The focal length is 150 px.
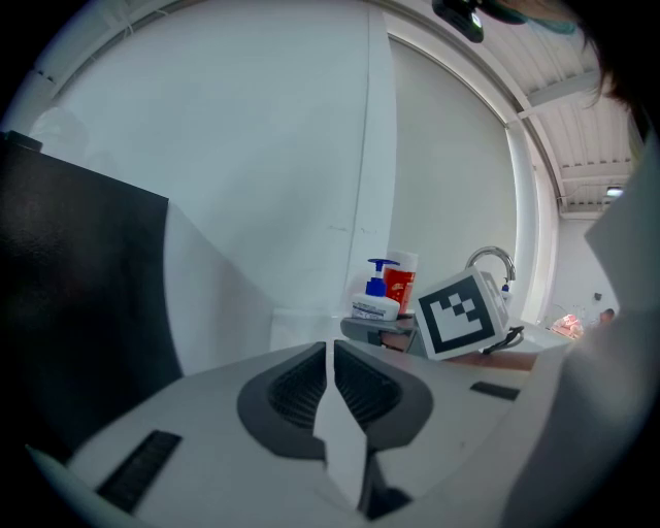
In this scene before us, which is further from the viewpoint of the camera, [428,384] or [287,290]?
[287,290]

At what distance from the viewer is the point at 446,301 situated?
111 millimetres

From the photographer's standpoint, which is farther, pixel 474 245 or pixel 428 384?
pixel 474 245

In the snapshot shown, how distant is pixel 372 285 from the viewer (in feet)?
0.718

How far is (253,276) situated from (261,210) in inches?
5.46

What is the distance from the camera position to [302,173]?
30.3 centimetres

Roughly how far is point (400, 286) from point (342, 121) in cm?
40.5

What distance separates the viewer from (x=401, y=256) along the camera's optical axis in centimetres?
25.5

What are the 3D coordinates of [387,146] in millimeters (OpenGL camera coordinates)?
(144, 303, -331)

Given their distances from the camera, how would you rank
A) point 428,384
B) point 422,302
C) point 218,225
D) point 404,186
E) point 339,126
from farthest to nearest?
point 404,186 → point 339,126 → point 218,225 → point 422,302 → point 428,384

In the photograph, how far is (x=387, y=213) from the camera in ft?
1.164

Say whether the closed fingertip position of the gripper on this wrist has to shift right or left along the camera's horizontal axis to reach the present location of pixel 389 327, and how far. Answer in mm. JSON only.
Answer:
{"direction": "right", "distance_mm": 56}

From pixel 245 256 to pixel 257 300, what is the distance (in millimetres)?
98

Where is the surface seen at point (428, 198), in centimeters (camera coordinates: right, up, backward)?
(40.9, 27.7, -56.3)

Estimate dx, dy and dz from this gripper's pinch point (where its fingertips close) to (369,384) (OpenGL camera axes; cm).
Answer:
(1.2, -0.7, 4.4)

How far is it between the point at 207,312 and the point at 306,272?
0.249 meters

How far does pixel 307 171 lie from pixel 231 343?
0.434 metres

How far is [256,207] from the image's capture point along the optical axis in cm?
29.2

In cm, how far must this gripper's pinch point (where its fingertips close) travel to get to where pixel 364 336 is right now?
8.8

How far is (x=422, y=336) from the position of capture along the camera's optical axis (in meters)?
0.117

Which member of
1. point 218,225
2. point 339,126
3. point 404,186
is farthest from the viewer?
point 404,186

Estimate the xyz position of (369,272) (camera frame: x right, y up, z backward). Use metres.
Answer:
(0.092, -0.020, -0.364)

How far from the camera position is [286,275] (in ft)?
1.060

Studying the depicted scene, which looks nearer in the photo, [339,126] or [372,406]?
[372,406]

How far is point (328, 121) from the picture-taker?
29.5cm

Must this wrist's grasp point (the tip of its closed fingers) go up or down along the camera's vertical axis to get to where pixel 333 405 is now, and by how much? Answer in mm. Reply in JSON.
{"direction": "down", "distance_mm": 161}

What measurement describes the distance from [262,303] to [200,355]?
0.237 metres
